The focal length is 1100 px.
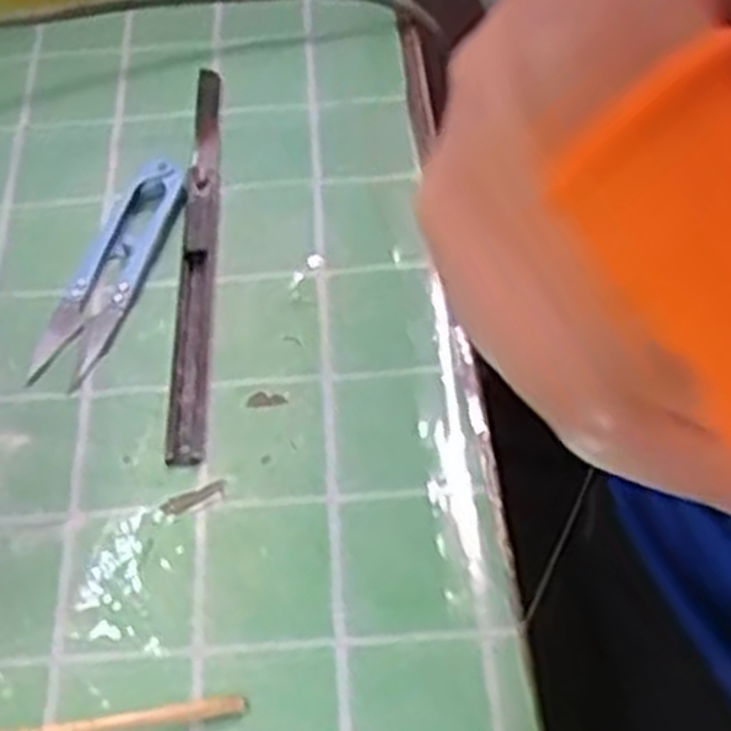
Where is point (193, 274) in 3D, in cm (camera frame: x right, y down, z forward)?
(-5.9, -3.0, 38.0)

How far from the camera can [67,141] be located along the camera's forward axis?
0.437m

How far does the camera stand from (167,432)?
33.8 centimetres

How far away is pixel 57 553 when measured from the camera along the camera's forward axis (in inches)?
12.17

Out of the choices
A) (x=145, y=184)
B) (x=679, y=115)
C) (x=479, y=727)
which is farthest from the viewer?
(x=145, y=184)

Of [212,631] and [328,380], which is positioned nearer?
[212,631]

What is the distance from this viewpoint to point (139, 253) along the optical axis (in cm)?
38.5

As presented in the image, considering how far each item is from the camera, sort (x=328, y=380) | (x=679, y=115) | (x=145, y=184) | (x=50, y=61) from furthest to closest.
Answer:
(x=50, y=61), (x=145, y=184), (x=328, y=380), (x=679, y=115)

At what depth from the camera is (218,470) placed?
32.6cm

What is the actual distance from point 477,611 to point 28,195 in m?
0.238

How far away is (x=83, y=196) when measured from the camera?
414 millimetres

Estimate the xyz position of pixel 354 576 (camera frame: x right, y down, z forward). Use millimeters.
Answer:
(-3, 59, 300)

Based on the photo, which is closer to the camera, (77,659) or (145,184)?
(77,659)

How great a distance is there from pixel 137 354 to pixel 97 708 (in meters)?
0.125

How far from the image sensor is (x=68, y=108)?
45.3 cm

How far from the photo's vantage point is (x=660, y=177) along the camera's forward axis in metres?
0.105

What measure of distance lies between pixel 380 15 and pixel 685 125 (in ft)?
1.305

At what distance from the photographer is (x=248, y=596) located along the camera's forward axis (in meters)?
0.297

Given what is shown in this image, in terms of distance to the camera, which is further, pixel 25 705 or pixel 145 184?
pixel 145 184

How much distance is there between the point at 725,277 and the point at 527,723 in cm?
19.1

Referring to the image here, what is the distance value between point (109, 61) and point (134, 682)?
0.285 meters

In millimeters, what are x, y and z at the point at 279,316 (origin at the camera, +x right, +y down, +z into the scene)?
(-29, -15, 370)

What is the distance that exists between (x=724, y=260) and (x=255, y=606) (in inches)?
8.45
